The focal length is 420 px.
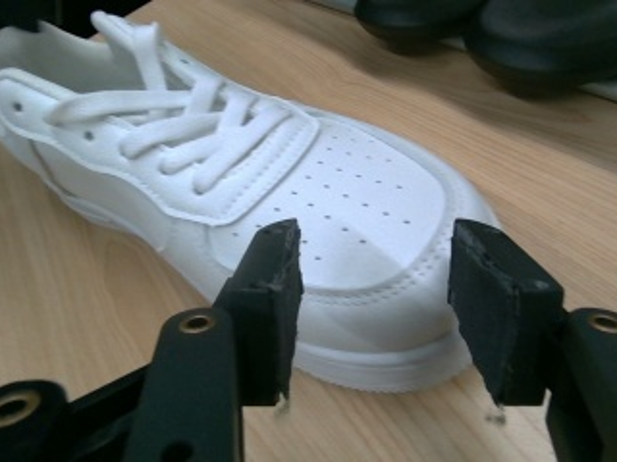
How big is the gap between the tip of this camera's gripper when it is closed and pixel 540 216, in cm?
10.4

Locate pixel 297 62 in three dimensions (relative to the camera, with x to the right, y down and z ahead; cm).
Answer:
(-0.7, -12.4, 31.0)

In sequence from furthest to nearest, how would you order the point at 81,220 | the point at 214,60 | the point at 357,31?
the point at 214,60
the point at 357,31
the point at 81,220

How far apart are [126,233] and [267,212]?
158mm

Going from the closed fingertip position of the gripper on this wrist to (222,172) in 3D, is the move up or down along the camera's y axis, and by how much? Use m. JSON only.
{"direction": "up", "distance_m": 0.025}

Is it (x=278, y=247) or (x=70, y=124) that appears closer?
(x=278, y=247)

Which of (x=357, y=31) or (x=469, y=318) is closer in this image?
(x=469, y=318)

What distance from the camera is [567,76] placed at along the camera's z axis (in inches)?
7.22

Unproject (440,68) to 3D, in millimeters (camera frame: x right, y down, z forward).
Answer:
(83, -102, 255)

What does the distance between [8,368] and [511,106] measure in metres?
0.29

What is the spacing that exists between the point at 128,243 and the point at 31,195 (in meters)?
0.12

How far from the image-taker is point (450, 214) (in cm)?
10.7

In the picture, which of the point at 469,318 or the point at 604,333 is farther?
the point at 469,318

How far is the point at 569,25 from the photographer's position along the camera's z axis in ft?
0.60

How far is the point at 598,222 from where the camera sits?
16.3cm

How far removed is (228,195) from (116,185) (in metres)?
0.07

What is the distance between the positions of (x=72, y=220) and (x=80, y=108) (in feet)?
0.42

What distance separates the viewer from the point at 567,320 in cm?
6.6

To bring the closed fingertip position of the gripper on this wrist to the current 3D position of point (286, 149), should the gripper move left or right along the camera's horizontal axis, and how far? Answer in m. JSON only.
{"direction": "left", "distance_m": 0.025}

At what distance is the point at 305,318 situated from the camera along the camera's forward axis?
11.0cm

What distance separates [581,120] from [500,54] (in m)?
0.05

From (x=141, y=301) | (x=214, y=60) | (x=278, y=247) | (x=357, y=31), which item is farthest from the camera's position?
(x=214, y=60)

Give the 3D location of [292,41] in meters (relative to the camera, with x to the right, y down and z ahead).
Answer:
(-0.012, -0.150, 0.332)

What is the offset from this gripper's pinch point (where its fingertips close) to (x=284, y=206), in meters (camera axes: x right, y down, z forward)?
(-0.025, -0.014, 0.015)

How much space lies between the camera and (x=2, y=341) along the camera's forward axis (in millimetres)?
235

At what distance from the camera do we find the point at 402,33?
24.1 centimetres

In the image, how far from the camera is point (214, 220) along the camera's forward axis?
13.6 cm
